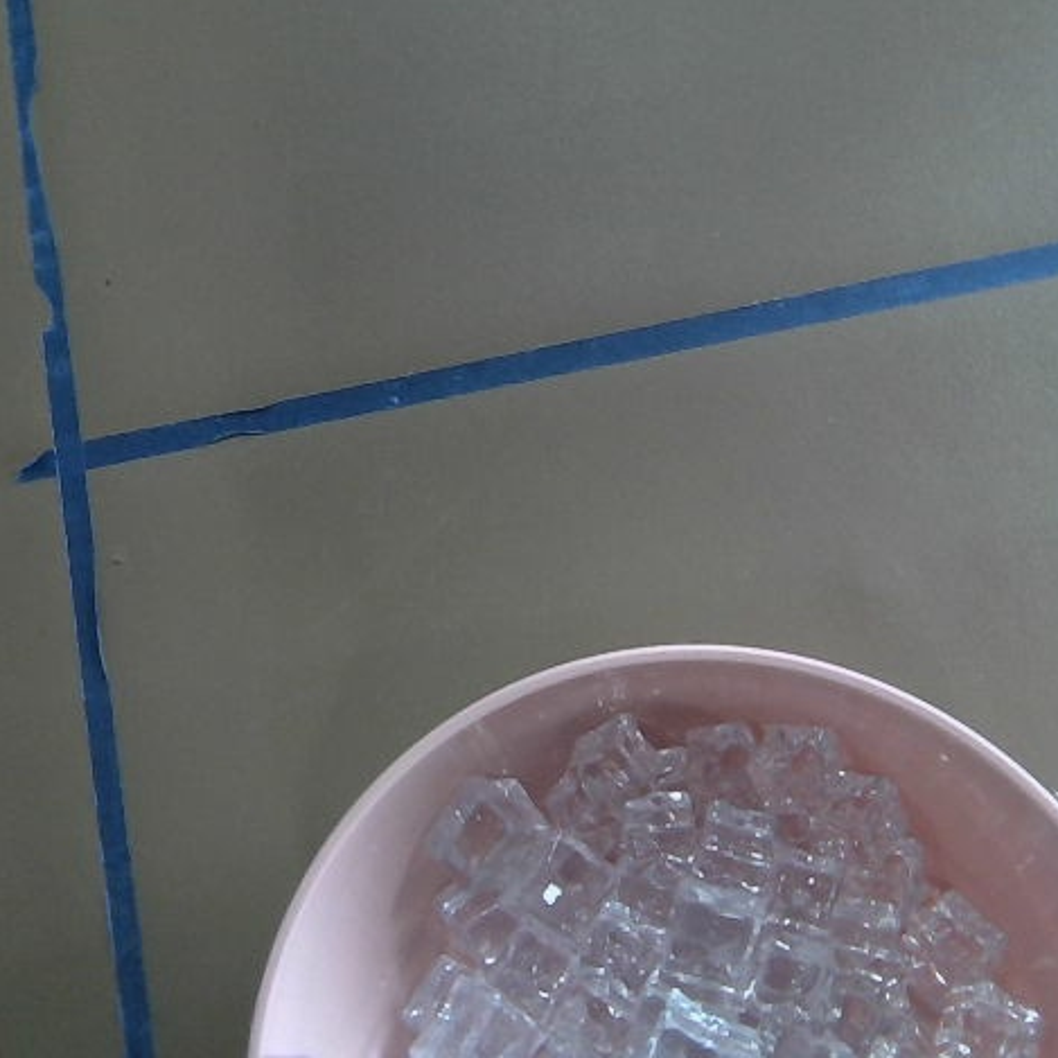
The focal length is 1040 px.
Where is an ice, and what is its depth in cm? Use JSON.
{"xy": [982, 1023], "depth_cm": 26.6}
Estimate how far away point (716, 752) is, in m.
0.286
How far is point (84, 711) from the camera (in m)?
0.348
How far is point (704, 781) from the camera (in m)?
0.288
